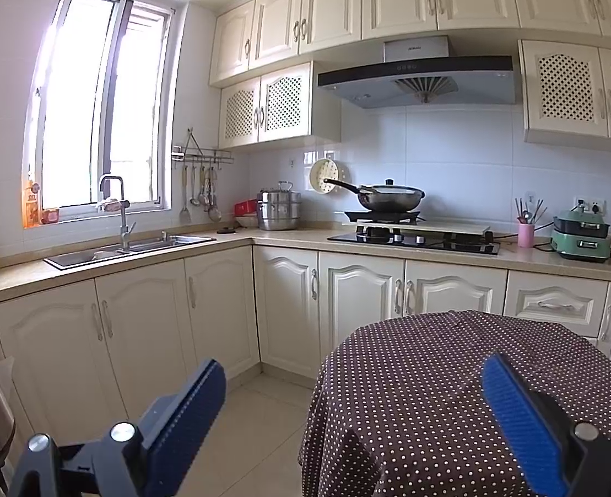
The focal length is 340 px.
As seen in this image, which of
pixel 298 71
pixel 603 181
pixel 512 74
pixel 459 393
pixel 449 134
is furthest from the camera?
pixel 298 71

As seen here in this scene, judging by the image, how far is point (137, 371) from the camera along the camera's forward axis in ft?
3.922

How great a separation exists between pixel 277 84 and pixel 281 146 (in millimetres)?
414

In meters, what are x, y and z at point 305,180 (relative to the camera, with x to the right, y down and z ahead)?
(-0.005, -0.441, 2.167)

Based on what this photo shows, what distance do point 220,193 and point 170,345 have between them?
3.868 feet

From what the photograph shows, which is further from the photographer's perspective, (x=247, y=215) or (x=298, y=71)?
(x=247, y=215)

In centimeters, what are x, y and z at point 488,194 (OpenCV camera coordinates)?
(92.6, -29.0, 154.1)

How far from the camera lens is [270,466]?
1109 millimetres

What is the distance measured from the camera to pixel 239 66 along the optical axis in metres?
1.866

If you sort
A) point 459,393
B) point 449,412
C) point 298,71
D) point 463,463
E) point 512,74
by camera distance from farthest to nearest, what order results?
point 298,71
point 512,74
point 459,393
point 449,412
point 463,463

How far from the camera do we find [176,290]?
1364 millimetres

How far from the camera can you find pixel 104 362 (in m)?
1.075

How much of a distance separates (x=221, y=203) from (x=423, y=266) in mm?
1483

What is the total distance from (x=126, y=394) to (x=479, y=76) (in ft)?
6.333

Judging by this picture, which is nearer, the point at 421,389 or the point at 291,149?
the point at 421,389

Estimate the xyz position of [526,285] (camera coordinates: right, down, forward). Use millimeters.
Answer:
(784, 126, 1021)

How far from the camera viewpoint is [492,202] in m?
1.533

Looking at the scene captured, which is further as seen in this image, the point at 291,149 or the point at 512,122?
the point at 291,149

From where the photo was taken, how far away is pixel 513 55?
1220 mm

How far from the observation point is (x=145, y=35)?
5.613 ft

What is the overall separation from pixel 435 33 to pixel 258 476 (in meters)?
1.980

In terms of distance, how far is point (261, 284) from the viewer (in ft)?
5.745

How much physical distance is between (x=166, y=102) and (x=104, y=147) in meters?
0.508
